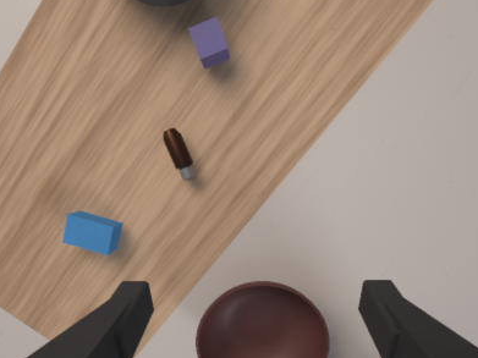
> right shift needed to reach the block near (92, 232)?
No
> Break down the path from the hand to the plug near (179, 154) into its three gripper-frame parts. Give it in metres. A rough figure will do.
0.07 metres to the left, 0.01 metres up and 0.19 metres forward
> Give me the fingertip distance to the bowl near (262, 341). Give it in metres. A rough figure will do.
~0.25 metres
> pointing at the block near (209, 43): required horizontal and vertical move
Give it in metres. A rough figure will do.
0.04 metres to the left and 0.10 metres up
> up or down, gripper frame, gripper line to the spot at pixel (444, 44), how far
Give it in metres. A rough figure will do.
0.10 metres up
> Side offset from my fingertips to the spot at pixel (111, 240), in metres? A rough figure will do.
0.14 metres to the left
